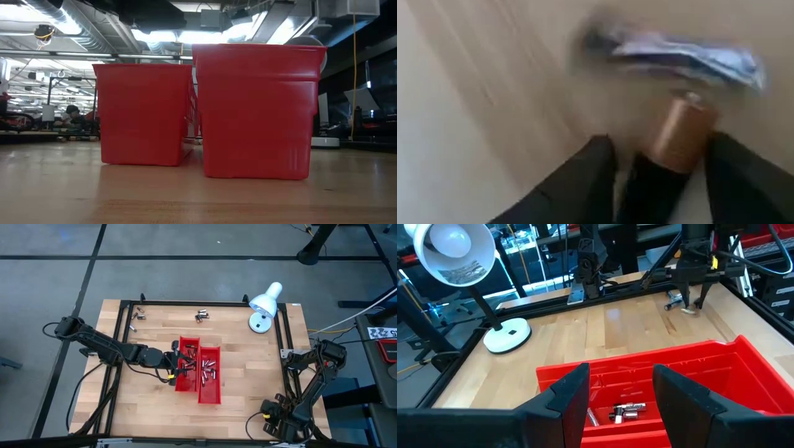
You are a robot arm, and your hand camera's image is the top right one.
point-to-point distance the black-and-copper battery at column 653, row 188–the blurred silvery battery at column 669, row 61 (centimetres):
2.8
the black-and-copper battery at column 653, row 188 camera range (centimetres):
9.5
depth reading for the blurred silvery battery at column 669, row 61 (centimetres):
9.2
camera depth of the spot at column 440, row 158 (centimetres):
10.4
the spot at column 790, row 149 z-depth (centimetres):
9.4
